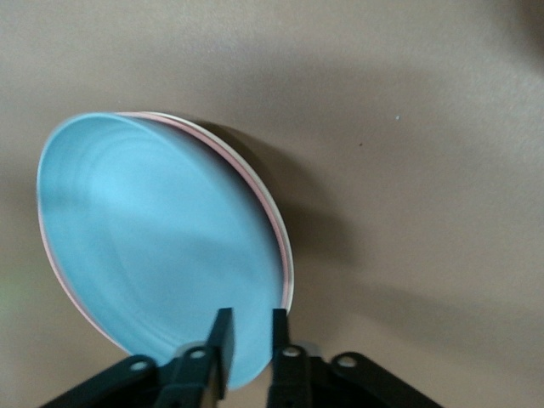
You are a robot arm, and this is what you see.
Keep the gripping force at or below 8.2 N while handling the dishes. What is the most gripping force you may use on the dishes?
8.2 N
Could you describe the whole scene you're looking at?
A small stack of round dishes sits on a plain beige-brown surface, with a light blue one on top and pink and pale rims showing beneath it. Your two black gripper fingers reach in from the bottom edge, and a soft shadow falls to the right of the stack.
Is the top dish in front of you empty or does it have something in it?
Empty
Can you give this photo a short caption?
Stacked pastel dishes below a black gripper
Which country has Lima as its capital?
Peru
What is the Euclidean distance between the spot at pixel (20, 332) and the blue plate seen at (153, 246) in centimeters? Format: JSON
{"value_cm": 28.1}
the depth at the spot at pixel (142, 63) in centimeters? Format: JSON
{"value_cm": 22.0}
